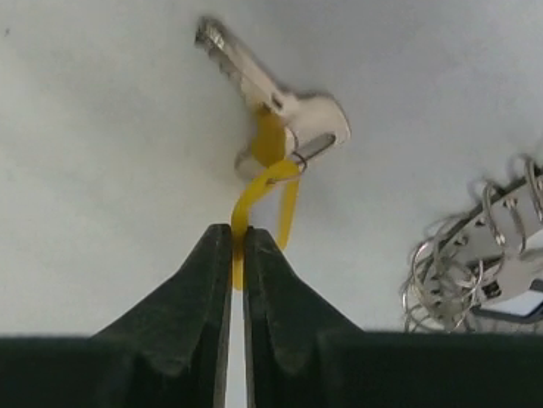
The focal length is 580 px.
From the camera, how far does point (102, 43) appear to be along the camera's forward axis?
0.392ft

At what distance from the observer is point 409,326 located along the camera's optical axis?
252mm

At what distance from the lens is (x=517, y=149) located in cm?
16.5

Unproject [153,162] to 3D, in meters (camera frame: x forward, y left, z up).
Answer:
(0.152, 0.031, 0.011)

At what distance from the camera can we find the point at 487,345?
3.4 centimetres

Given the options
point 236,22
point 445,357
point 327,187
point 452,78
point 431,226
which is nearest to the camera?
point 445,357

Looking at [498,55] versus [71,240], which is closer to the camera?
[498,55]

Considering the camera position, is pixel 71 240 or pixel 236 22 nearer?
pixel 236 22

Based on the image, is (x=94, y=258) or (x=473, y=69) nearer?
(x=473, y=69)

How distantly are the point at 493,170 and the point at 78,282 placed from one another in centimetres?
13.8

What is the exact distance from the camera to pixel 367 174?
0.166 metres

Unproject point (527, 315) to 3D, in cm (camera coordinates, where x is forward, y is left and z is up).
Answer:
(24.6, -10.6, -4.6)

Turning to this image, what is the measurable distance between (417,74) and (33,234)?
0.390 feet

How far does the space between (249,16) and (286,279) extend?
0.054 m

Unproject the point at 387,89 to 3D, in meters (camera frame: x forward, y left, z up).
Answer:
(0.140, -0.028, 0.028)

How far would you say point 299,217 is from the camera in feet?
0.588

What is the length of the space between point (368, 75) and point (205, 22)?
4.1 cm

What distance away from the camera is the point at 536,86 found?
0.476ft

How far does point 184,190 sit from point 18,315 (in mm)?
94

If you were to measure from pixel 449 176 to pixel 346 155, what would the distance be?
34 millimetres

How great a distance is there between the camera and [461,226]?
7.54 inches

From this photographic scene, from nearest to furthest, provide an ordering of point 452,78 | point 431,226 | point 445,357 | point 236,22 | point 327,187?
point 445,357 → point 236,22 → point 452,78 → point 327,187 → point 431,226

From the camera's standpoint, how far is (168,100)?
13.5 centimetres
